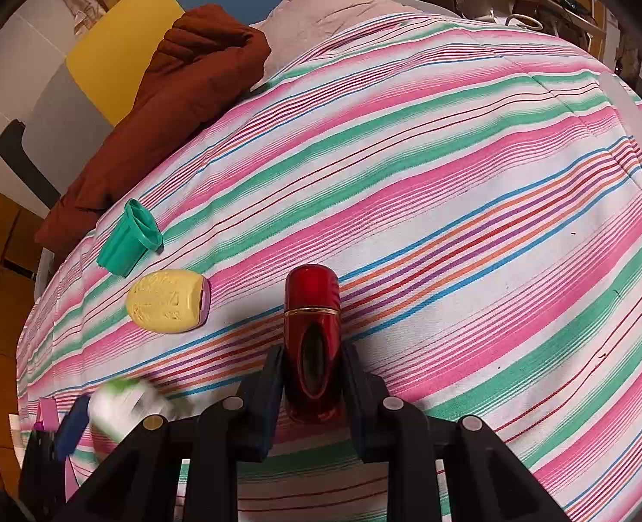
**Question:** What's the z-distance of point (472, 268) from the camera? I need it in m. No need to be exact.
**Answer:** 0.12

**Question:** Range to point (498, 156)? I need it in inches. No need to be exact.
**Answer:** 5

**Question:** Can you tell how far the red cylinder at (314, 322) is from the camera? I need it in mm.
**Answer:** 111

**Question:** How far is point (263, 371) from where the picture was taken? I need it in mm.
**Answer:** 93

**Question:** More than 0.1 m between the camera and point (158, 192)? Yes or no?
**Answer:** Yes.

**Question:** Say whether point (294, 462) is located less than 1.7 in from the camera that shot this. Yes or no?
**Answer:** No.

